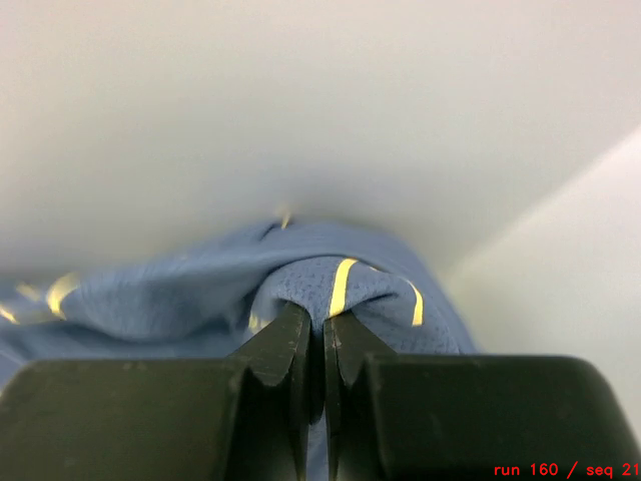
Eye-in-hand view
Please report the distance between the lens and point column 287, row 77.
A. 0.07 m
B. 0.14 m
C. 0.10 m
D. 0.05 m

B

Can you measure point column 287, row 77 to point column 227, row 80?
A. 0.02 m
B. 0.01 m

A

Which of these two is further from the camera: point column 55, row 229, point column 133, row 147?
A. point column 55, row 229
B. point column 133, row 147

A

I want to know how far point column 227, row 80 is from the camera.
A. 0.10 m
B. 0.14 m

B

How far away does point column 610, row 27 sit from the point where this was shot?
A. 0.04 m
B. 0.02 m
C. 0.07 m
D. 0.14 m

D

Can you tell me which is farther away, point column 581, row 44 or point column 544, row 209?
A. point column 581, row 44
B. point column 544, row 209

B

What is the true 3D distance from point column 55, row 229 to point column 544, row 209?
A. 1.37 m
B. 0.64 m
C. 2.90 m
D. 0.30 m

D

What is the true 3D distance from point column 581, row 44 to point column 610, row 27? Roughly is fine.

0.01 m

